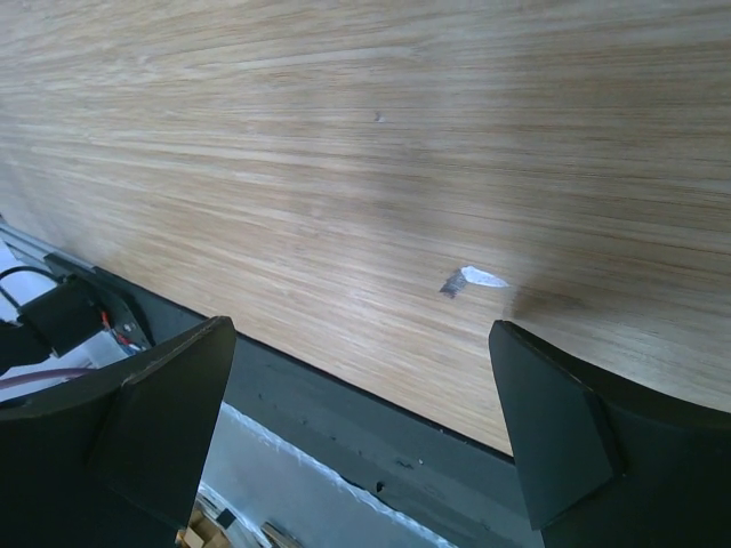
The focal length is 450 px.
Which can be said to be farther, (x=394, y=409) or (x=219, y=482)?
(x=219, y=482)

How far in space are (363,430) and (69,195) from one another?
30.6 cm

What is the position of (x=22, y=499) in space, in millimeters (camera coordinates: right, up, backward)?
(-48, -32, -62)

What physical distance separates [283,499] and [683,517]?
476mm

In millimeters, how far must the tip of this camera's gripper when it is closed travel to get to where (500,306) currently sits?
48

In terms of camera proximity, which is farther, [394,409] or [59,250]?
[59,250]

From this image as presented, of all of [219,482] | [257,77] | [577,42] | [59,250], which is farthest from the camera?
[219,482]

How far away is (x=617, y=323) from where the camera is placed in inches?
5.04

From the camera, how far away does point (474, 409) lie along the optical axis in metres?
0.191

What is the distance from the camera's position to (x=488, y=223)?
0.445 feet

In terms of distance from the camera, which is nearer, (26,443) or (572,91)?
(26,443)

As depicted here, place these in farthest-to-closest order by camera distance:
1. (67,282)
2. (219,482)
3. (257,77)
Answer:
1. (219,482)
2. (67,282)
3. (257,77)

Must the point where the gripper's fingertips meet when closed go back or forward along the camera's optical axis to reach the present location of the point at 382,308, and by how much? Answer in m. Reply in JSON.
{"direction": "forward", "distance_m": 0.042}

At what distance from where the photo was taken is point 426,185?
0.465 feet

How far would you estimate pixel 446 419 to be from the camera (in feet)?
0.687

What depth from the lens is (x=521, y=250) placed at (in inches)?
5.27

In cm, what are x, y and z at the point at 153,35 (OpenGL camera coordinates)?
(-8.9, 9.9, -18.3)

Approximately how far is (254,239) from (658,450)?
0.192 meters

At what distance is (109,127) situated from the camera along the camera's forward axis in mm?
253

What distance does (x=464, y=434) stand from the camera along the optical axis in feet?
0.679

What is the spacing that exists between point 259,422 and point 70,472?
1.064 feet

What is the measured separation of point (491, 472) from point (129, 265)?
1.038ft

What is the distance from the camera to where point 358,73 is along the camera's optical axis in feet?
0.440

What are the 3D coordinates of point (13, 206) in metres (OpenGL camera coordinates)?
(-0.405, 0.077, -0.506)

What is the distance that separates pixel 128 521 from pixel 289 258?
0.139 m

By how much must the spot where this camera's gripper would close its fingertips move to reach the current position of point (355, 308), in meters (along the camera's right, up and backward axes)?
(-0.002, 0.002, -0.054)

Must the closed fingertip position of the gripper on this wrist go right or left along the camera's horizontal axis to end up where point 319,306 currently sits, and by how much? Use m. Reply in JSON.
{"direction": "left", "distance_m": 0.021}
